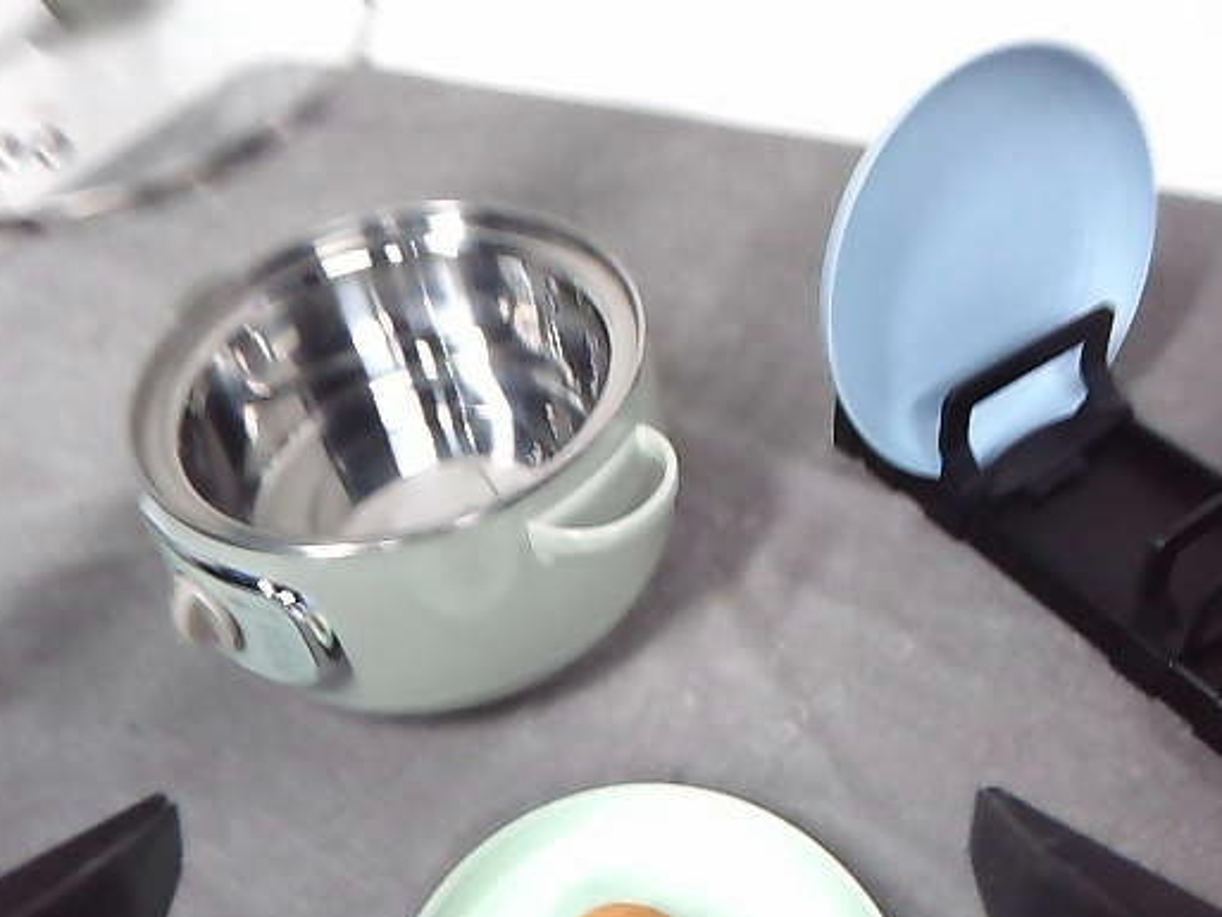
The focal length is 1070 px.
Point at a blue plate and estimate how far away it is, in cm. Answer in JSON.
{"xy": [996, 215], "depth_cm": 53.2}
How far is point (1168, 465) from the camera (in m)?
0.545
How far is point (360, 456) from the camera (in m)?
0.601
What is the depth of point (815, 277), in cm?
70.6
